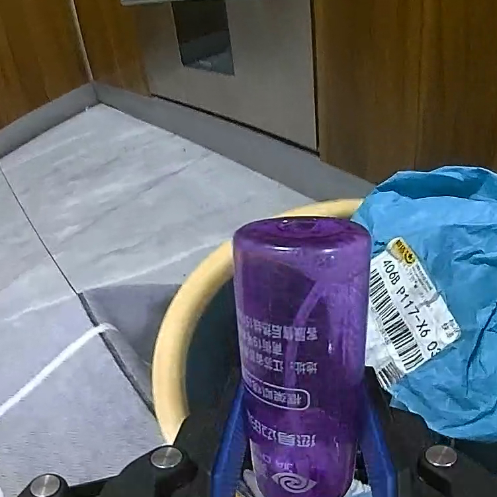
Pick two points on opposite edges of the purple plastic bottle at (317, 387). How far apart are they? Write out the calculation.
Actual size ≈ 3.1 cm
Edge pixels: (243, 387), (363, 387)
Size in pixels = 363 - 243 = 120 px
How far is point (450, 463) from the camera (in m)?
0.07
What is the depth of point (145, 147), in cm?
97.3
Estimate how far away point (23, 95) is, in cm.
103.1
